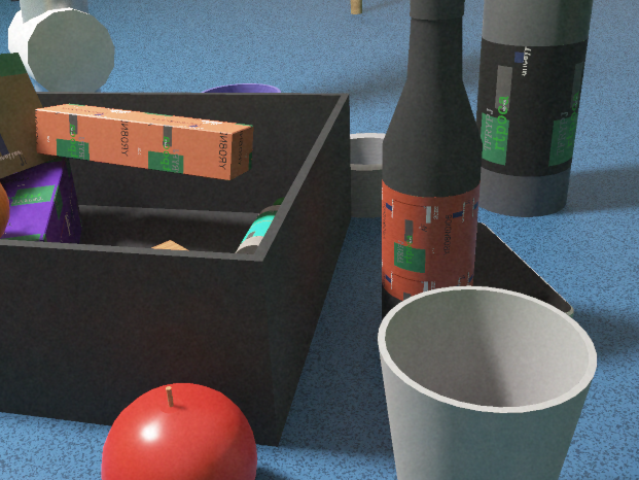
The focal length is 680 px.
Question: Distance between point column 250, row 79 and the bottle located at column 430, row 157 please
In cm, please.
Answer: ~79.0 centimetres.

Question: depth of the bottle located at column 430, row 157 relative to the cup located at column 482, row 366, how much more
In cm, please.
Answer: ~5.9 centimetres.

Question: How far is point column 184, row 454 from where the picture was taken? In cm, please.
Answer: ~30.2 centimetres.

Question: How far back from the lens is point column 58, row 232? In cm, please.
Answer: ~51.6 centimetres.

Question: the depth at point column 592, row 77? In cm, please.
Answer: ~105.1 centimetres.

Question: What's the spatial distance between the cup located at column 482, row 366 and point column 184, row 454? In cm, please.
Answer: ~14.6 centimetres.

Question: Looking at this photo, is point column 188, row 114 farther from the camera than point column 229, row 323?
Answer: Yes.

